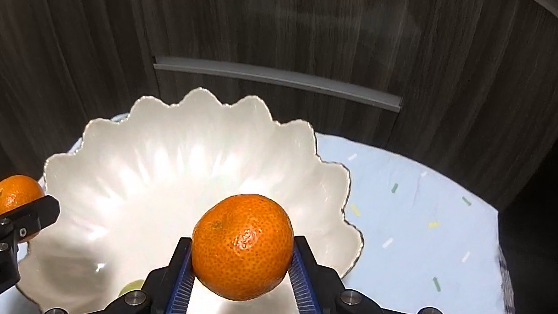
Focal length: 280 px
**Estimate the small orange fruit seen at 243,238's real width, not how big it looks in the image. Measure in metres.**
~0.039 m

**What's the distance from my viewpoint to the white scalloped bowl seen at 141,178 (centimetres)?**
~29.1 cm

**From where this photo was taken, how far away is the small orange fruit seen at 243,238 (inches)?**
~3.9 in

